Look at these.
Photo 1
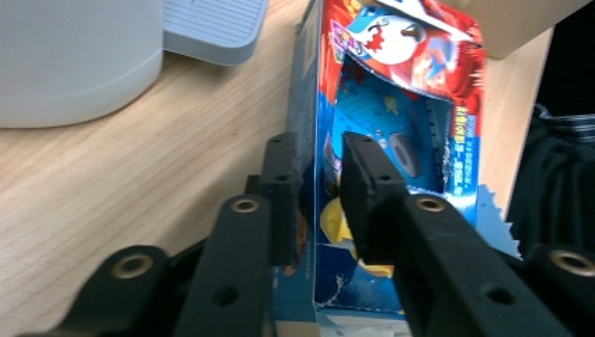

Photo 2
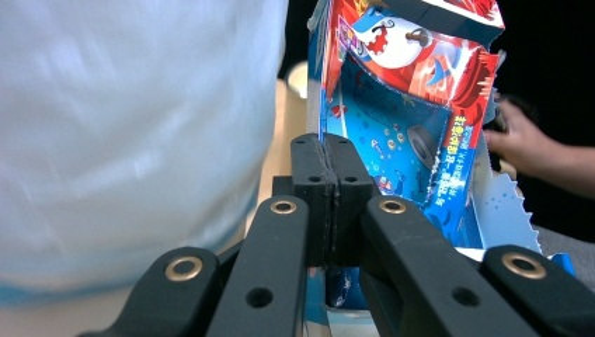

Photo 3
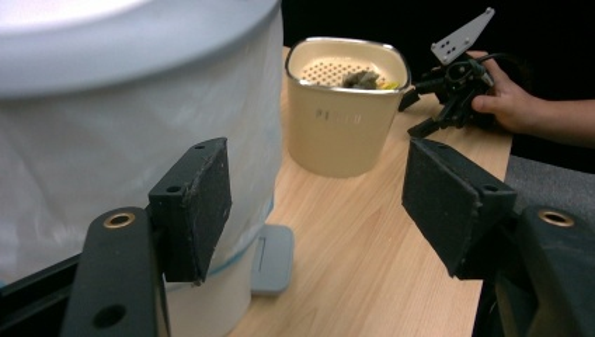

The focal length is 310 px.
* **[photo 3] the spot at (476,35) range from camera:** 40 centimeters
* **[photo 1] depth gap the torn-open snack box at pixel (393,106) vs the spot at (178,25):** 6 centimeters
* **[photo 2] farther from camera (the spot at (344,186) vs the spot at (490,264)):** the spot at (344,186)
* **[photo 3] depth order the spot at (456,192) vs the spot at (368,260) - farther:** the spot at (368,260)
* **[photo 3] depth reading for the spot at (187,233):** 8 centimeters
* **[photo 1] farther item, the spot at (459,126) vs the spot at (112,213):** the spot at (459,126)
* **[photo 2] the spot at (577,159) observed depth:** 40 centimeters
